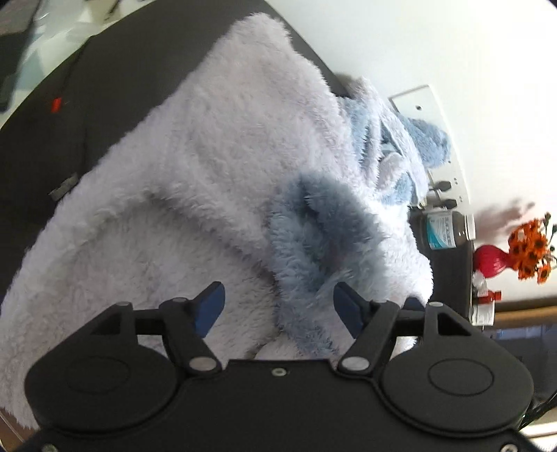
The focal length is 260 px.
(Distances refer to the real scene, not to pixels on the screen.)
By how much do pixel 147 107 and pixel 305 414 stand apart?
0.19m

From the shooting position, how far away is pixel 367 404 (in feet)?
0.15

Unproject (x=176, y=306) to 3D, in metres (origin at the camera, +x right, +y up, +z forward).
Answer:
(-0.039, -0.030, 0.091)

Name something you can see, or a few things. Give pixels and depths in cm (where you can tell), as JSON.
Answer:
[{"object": "brown bottle", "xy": [449, 231], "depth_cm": 58.6}, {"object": "fluffy pale lilac garment", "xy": [209, 156]}, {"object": "dark table", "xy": [87, 104]}]

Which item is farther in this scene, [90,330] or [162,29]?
[162,29]

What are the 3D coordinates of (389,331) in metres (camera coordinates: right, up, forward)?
(0.036, -0.034, 0.076)

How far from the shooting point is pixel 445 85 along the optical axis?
0.40 metres

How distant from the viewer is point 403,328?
3.33 inches

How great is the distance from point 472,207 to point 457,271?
0.789ft

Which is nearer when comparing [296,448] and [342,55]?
[296,448]

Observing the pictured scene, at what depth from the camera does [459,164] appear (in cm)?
54.8

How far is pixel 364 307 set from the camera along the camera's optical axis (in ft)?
0.33

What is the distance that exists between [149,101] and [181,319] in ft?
0.50

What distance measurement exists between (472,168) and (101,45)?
2.591ft

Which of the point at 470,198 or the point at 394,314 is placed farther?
the point at 470,198

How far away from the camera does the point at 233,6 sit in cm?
22.5

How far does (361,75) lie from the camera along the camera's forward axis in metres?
0.44

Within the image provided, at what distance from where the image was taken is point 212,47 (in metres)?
0.20
